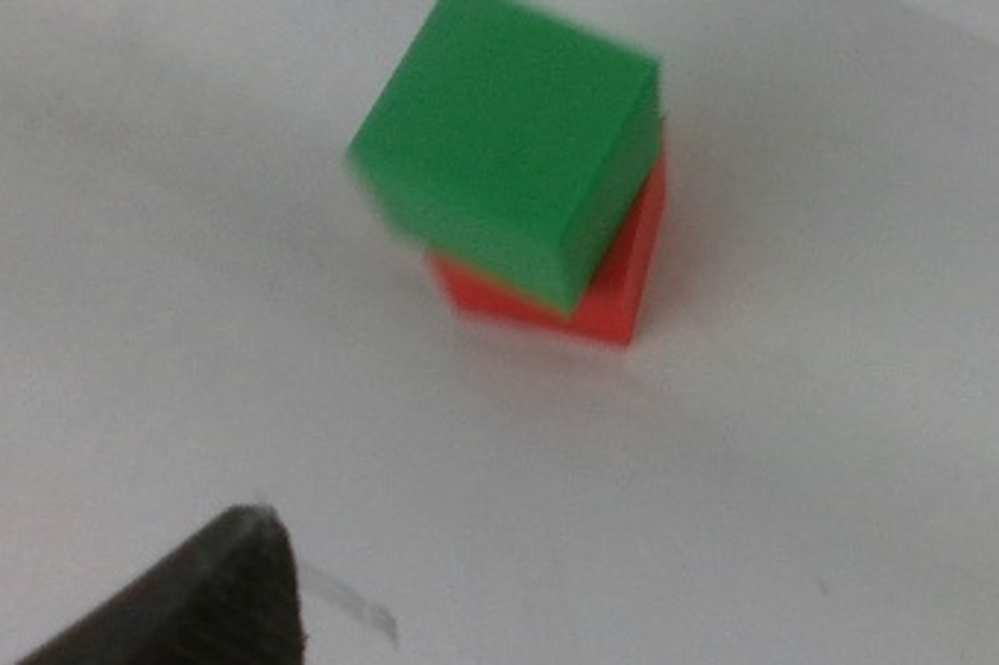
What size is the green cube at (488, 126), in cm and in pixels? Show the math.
Real size ≈ 6.6 cm
Opposite edges: (390, 77), (634, 199)
Apparent size = √((634 − 390)² + (199 − 77)²) = 273 px
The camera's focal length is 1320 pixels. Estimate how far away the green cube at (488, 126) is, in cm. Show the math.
Distance from the camera = focal length × real size ÷ apparent size = 1320 × 6.6 ÷ 273 = 31.9 cm
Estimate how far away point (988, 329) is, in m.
0.372
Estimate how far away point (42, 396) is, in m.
0.373
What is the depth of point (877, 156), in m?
0.389
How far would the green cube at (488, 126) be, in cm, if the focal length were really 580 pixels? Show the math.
Distance from the camera = focal length × real size ÷ apparent size = 580 × 6.6 ÷ 273 = 14.0 cm
